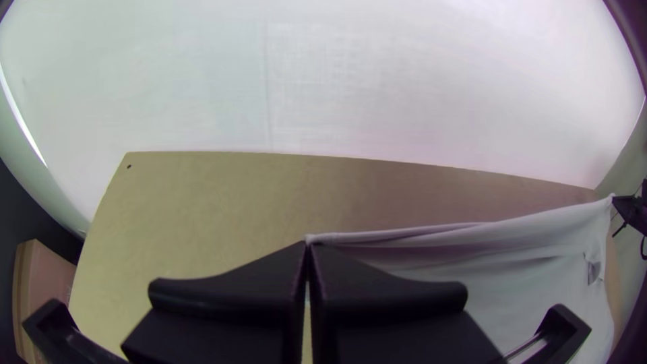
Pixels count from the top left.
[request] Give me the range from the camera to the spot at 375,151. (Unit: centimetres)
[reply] 28.2 centimetres
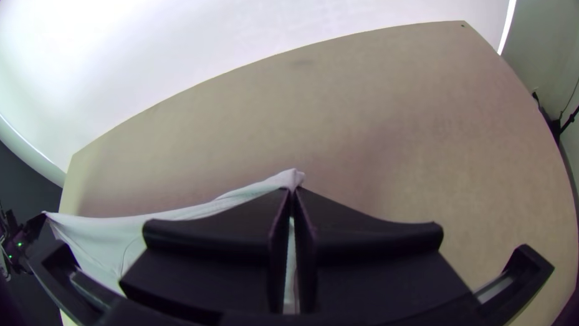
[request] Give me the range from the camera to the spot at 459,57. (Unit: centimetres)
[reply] 19.1 centimetres
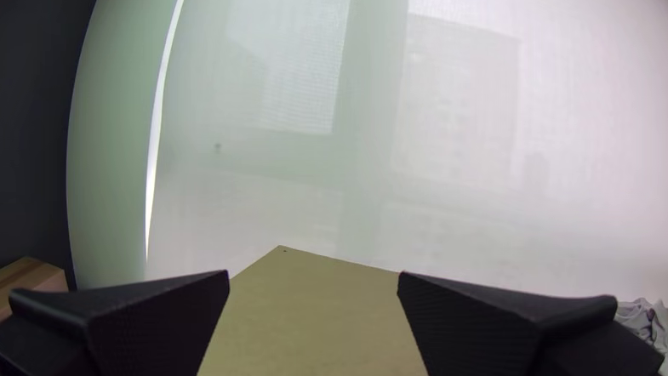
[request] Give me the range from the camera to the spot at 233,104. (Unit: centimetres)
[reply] 62.1 centimetres
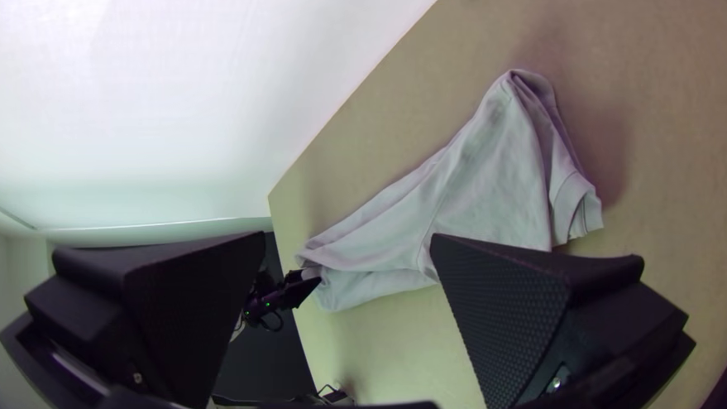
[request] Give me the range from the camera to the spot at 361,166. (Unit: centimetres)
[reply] 47.2 centimetres
